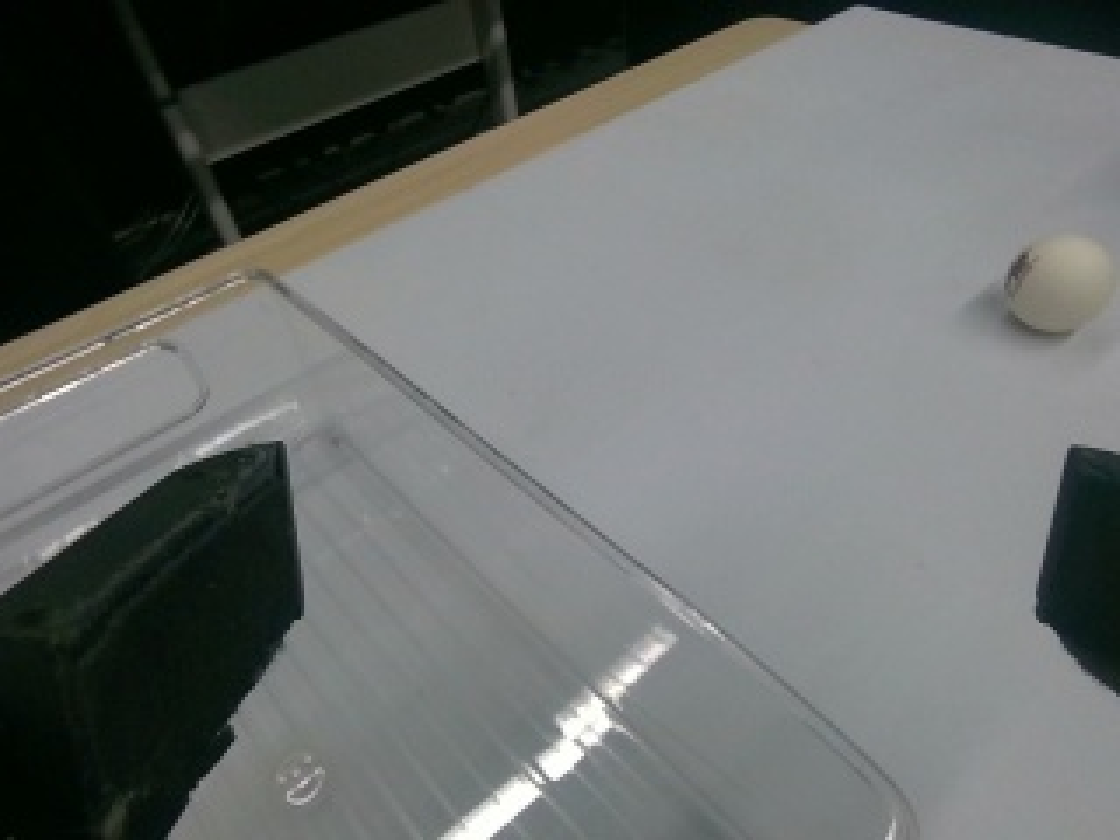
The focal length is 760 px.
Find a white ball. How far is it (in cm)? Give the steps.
Location: (1062, 278)
Edges: (1024, 319), (1098, 245)
Span in pixels = √((1098 - 1024)² + (319 - 245)²) = 105 px
Actual span ≈ 4.1 cm
Distance from the camera = focal length · actual span / span in pixels = 760 · 4.1 / 105 = 29.7 cm
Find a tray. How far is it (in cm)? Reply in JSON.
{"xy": [502, 694], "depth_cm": 23.1}
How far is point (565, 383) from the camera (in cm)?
33.8
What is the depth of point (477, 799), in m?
0.210
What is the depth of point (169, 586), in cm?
6.4
